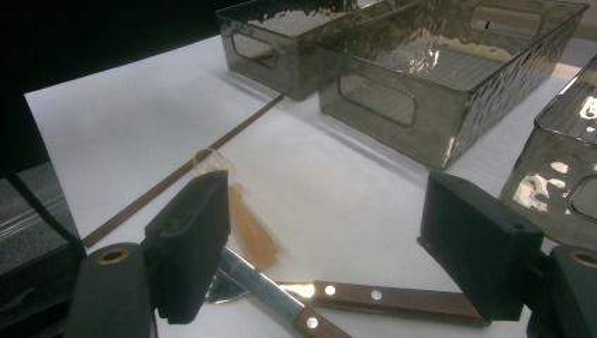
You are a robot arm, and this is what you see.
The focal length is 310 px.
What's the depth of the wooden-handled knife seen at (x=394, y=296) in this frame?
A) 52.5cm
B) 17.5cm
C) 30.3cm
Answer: B
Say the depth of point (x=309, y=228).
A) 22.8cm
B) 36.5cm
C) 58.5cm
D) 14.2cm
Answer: A
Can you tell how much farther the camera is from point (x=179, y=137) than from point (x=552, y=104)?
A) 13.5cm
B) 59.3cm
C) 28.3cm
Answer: A
